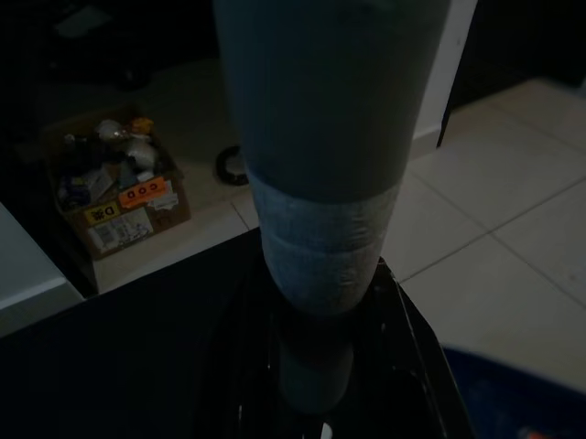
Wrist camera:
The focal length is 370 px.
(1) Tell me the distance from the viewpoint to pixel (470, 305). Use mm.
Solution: 892 mm
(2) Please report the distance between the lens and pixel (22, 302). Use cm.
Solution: 88.2 cm
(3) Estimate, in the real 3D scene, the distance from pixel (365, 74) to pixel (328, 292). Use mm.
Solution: 38 mm
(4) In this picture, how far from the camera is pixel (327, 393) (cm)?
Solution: 9.5 cm
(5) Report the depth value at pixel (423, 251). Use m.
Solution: 1.005 m
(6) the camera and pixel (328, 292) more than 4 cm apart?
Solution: yep
